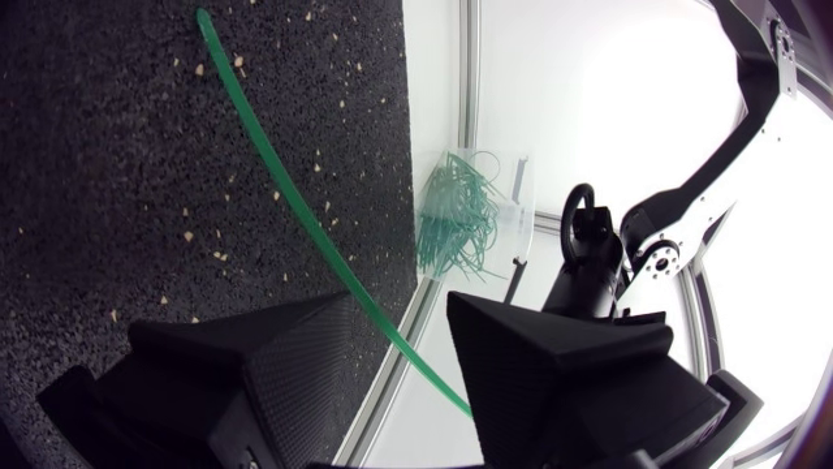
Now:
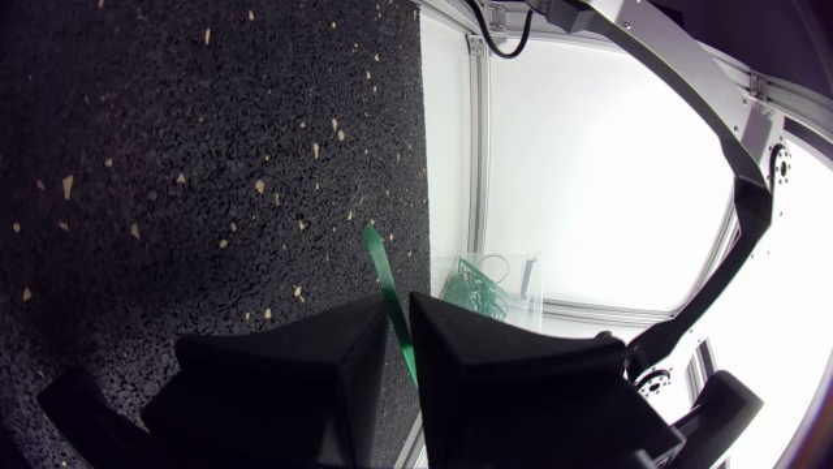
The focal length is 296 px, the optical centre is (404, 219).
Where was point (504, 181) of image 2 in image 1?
[495, 82]
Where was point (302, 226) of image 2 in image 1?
out of view
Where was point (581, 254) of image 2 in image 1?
[576, 165]
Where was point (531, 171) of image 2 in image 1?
[524, 72]
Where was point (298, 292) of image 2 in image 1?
[239, 63]
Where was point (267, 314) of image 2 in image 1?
[198, 69]
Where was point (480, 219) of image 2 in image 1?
[471, 120]
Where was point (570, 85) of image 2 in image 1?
out of view
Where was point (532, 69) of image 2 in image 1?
out of view
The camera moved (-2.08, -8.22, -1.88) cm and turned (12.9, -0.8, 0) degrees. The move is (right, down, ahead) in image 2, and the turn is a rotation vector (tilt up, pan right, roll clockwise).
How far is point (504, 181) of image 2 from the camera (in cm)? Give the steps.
Same point in image 1: (495, 82)
Lens distortion: too large to triangulate
Depth ≈ 68.0 cm
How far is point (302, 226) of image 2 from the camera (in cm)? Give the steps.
Same point in image 1: out of view, so can't triangulate
Depth ≈ 13.7 cm
